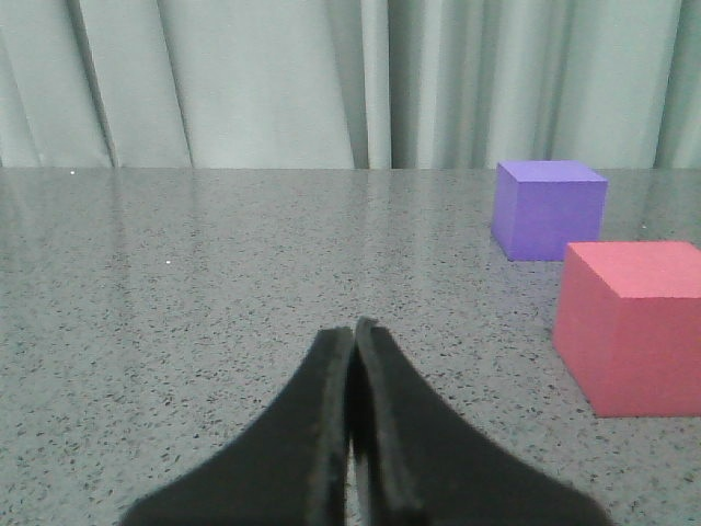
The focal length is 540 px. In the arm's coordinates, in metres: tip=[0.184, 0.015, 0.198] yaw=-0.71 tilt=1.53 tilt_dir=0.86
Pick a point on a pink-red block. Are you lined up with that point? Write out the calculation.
Pink-red block: pixel (627, 334)
Spot straight below the gripper: below the image
Error right in the image ≈ 0.115 m
Error up in the image ≈ 0.095 m
Image right, in the arm's axes = (cos(yaw), sin(yaw)) = (cos(-0.71), sin(-0.71)) = (0.758, -0.652)
Image up, in the arm's axes = (-sin(yaw), cos(yaw)) = (0.652, 0.758)
Move = error right × image right + error up × image up = 0.115 × (0.758, -0.652) + 0.095 × (0.652, 0.758) = (0.149, -0.003) m
New position = tip + move = (0.184, 0.015) + (0.149, -0.003) = (0.333, 0.012) m
Length of the move = √(0.149² + (-0.003)²) = 0.149 m
Lined up (within 0.02 m)? 0.149 ≥ 0.02, so no
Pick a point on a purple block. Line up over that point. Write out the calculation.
Purple block: pixel (549, 202)
Spot straight below the gripper: below the image
Error right in the image ≈ 0.141 m
Error up in the image ≈ 0.260 m
Image right, in the arm's axes = (cos(yaw), sin(yaw)) = (cos(-0.71), sin(-0.71)) = (0.758, -0.652)
Image up, in the arm's axes = (-sin(yaw), cos(yaw)) = (0.652, 0.758)
Move = error right × image right + error up × image up = 0.141 × (0.758, -0.652) + 0.260 × (0.652, 0.758) = (0.276, 0.105) m
New position = tip + move = (0.184, 0.015) + (0.276, 0.105) = (0.460, 0.120) m
Length of the move = √(0.276² + 0.105²) = 0.295 m
Lined up to begin with (within 0.02 m)? 0.295 ≥ 0.02, so no
